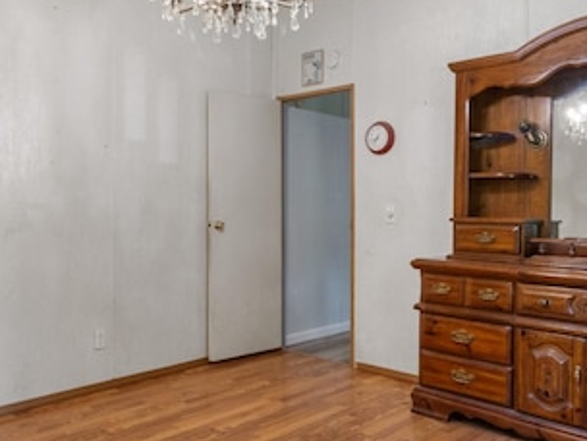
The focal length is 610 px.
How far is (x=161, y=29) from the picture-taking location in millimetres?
3979

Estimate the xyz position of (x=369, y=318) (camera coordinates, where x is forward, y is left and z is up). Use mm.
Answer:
(4404, -520, -693)

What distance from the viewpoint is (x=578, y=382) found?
9.92 feet

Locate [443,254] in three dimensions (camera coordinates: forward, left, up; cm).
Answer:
(407, -94, -22)

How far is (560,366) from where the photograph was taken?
308 cm

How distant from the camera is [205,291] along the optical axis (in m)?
4.31

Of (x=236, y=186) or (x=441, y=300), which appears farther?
(x=236, y=186)

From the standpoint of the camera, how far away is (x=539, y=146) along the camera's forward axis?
3670 mm

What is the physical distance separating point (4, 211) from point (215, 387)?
1.69 m

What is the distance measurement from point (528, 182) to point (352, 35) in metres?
1.63

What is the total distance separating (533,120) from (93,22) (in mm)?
2668

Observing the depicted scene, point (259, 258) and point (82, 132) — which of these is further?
point (259, 258)

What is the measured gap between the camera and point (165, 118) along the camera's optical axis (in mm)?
4008

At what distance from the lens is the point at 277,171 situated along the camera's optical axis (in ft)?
15.8

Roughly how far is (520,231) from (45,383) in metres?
2.80

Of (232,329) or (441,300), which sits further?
(232,329)

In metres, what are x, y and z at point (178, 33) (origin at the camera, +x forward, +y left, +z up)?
(4.07, 0.79, 1.27)

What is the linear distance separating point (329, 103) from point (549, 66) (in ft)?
7.98

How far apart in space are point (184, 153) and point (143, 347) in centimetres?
133

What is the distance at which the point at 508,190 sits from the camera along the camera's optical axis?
379 centimetres

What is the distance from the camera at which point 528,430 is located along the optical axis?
3.16 meters
